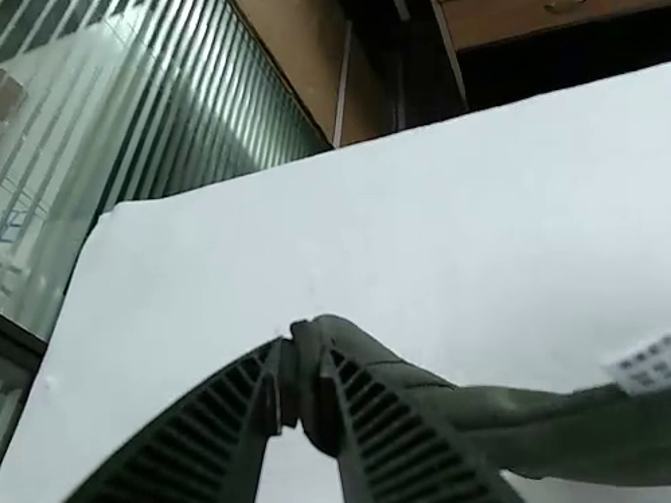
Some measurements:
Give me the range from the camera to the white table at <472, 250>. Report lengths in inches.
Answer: It's about 18.4 inches away.
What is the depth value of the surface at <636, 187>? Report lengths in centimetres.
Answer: The surface at <636, 187> sits about 44.1 centimetres away.
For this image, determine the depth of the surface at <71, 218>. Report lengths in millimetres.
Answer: About 828 millimetres.
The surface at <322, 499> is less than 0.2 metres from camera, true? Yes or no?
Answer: No
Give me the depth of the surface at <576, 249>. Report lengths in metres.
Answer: I'd say 0.431 metres.
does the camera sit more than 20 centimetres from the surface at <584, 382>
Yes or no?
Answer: Yes
